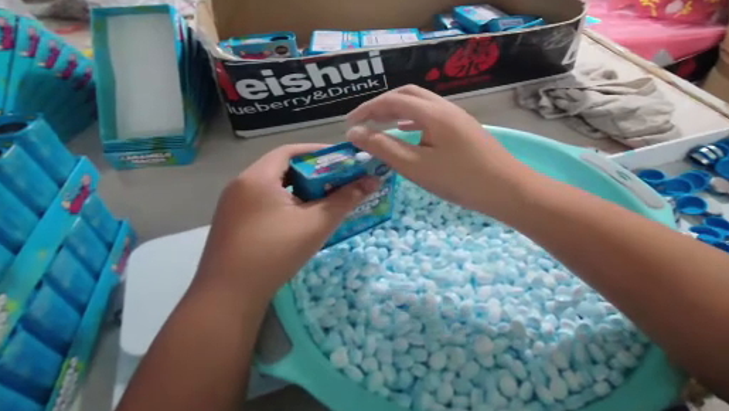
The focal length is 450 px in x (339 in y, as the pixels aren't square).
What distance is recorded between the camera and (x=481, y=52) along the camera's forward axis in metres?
0.505

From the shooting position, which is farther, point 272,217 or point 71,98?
point 71,98

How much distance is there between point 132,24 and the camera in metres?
0.542

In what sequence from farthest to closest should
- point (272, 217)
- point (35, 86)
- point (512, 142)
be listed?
point (35, 86) > point (512, 142) > point (272, 217)

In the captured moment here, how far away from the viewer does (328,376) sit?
1.044 ft

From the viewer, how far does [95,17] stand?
0.517m

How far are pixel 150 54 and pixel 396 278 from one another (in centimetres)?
47.5

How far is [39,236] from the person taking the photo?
367mm

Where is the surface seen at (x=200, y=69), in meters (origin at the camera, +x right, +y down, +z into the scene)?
(-0.212, -0.228, 0.567)

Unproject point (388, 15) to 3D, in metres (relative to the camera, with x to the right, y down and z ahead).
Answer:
(0.039, -0.439, 0.722)

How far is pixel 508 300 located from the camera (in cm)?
35.7

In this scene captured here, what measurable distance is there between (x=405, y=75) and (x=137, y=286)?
1.232 ft

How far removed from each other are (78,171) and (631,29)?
145.3 centimetres

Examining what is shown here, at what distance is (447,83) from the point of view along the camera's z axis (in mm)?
573

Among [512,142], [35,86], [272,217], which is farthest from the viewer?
[35,86]

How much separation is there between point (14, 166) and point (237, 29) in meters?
0.468

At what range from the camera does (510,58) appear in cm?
54.0

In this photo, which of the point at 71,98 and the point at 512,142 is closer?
the point at 512,142

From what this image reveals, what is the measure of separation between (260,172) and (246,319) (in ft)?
0.352

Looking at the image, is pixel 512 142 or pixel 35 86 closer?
pixel 512 142

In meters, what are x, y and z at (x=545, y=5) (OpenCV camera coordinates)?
(0.275, -0.386, 0.579)

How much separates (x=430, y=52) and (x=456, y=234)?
0.267 m

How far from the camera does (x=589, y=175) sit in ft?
1.267
